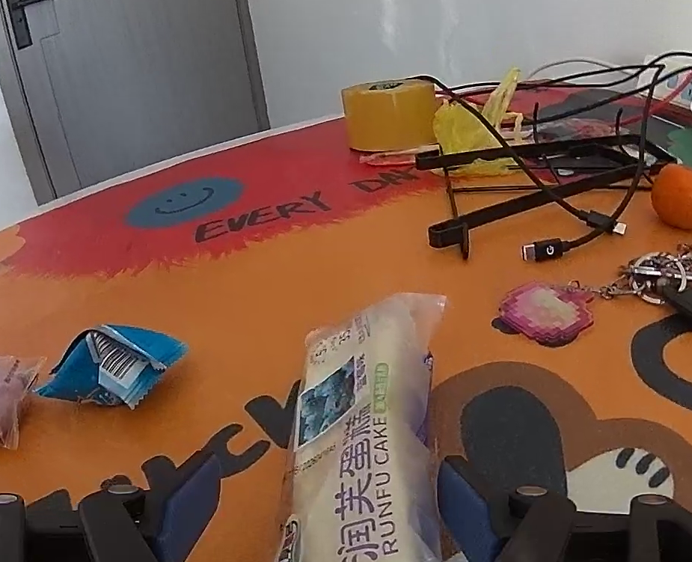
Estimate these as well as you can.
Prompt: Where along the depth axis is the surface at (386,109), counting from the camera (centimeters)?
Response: 43.2 cm, roughly.

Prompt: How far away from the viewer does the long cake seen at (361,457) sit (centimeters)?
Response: It's 12.3 cm away.

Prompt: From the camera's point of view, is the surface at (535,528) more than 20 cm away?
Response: No

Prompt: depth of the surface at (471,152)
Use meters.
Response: It's roughly 0.384 m from the lens.

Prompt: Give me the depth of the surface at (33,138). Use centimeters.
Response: That's 158.5 cm.

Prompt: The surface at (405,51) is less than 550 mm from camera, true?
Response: No

